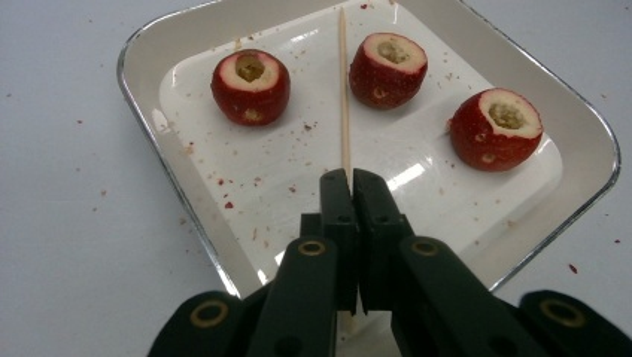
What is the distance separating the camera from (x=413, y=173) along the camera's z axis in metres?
0.125

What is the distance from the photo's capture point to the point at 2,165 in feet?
0.378

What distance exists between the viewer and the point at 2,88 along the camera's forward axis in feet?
0.428

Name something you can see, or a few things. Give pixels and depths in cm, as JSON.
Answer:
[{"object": "shallow white rounded-square tray", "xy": [149, 89], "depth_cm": 12.8}]

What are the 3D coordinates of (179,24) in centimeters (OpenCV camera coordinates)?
(-5.7, -6.4, 13.3)

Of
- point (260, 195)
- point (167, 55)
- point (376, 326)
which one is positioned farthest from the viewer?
point (167, 55)

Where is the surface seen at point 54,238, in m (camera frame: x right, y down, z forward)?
(-0.086, 0.020, 0.105)

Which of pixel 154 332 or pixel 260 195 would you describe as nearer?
pixel 154 332

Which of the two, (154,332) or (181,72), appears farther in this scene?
(181,72)

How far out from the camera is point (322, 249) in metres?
0.068

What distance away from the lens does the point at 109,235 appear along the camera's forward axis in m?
0.107

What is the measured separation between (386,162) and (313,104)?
39 mm

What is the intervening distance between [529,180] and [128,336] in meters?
0.151

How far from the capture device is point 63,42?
0.144 metres

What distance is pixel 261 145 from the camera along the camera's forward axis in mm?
124

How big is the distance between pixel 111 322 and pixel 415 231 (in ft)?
0.330

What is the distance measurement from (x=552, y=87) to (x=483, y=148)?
0.167ft

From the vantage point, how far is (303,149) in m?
0.125
